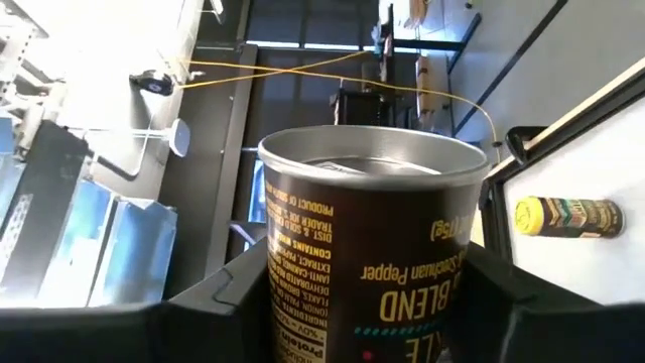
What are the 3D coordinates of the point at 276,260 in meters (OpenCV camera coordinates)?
(-0.011, 0.017, 0.070)

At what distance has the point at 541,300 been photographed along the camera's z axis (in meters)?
0.060

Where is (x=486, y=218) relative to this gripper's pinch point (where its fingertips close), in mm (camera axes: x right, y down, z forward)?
(335, 59, 603)

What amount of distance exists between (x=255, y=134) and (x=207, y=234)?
123.1 centimetres

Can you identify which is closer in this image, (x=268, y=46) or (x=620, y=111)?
(x=620, y=111)

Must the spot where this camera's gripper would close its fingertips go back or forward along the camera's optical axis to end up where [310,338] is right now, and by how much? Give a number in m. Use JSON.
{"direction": "back", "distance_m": 0.043}

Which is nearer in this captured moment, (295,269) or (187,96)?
(295,269)

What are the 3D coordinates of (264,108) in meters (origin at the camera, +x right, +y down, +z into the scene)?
(-0.745, -0.874, 3.834)

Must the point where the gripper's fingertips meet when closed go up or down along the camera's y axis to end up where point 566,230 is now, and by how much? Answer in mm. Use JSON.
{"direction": "down", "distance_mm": 40}

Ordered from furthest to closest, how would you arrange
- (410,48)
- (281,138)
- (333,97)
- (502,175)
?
(410,48), (333,97), (502,175), (281,138)

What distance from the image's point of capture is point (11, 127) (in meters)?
1.451

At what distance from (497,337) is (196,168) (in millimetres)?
3930

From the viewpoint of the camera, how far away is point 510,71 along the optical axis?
7.622 ft

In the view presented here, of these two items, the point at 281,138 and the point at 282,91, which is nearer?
the point at 281,138

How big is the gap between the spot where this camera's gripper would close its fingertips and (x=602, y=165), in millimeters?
479

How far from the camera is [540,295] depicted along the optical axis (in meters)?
0.062

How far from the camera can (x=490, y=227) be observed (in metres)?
0.698

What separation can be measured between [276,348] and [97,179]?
3.348m

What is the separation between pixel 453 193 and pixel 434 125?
11.820ft

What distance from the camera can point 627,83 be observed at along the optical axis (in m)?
0.382

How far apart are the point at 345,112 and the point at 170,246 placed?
2.226m

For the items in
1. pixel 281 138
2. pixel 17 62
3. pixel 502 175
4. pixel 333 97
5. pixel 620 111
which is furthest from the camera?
pixel 333 97

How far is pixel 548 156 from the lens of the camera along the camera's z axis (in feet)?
1.760

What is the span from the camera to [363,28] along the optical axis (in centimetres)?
429.5

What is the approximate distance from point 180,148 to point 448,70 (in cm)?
285.6

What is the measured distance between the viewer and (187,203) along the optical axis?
3.596m

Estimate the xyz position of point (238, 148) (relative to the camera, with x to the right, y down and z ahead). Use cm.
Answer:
(-102.1, -39.0, 372.2)
